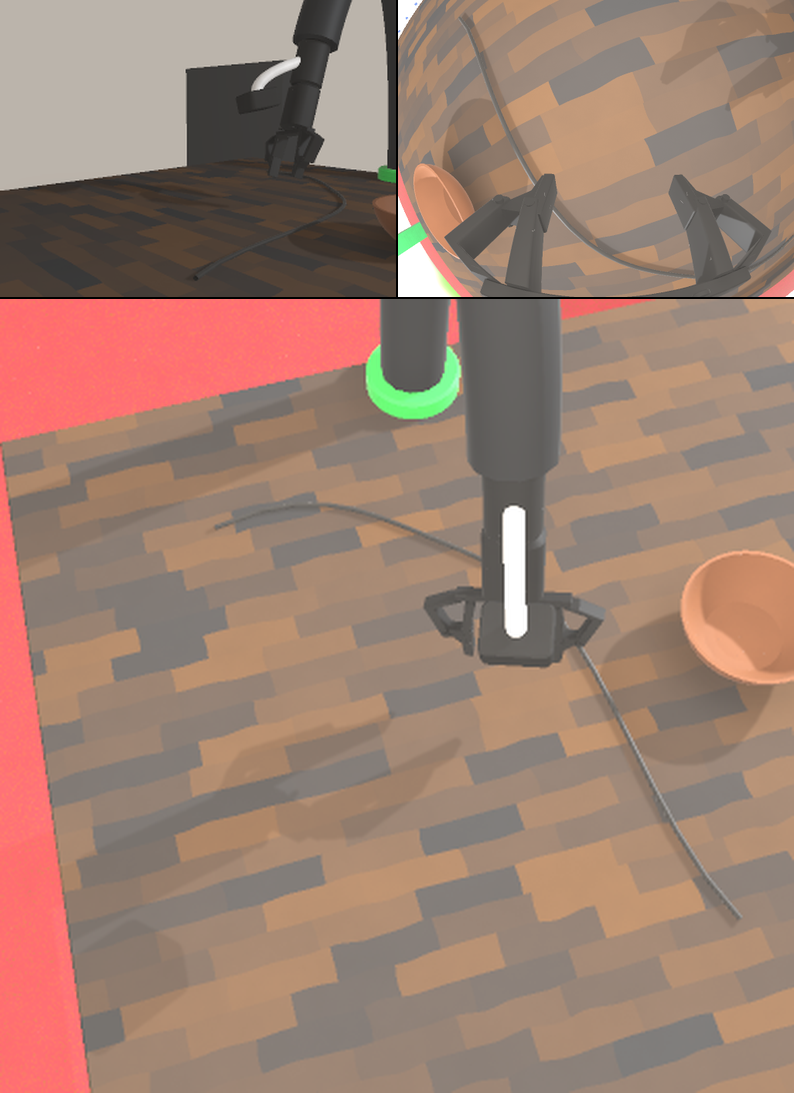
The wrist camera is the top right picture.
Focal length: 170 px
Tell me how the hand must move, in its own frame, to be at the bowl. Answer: 0.228 m to the left / 0.083 m down / 0.039 m forward.
